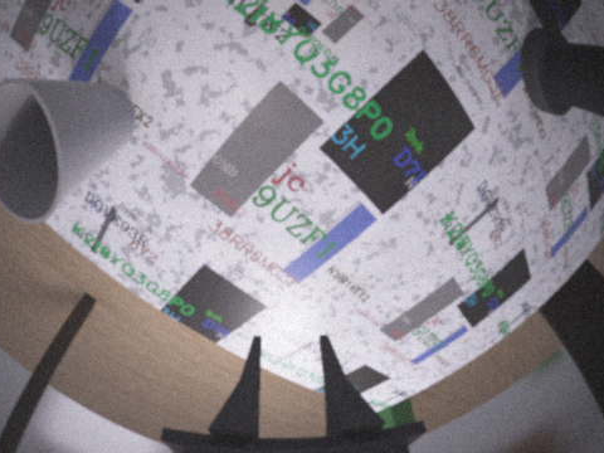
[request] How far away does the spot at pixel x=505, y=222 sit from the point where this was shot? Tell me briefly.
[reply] Around 254 millimetres.
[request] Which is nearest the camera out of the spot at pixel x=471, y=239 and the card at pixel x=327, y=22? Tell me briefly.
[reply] The card at pixel x=327, y=22 is closer.
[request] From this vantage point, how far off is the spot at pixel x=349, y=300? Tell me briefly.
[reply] Somewhere near 288 millimetres.
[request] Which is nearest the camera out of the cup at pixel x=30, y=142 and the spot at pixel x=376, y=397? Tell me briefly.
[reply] The nearer one is the cup at pixel x=30, y=142.
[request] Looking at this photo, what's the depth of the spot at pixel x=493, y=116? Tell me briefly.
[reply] Roughly 196 millimetres from the viewpoint.
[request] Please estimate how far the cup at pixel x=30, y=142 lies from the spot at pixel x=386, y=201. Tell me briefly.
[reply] They're about 293 millimetres apart.
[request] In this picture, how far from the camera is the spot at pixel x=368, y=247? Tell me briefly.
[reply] 255 millimetres or so.
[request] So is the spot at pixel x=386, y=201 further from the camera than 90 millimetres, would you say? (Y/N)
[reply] Y
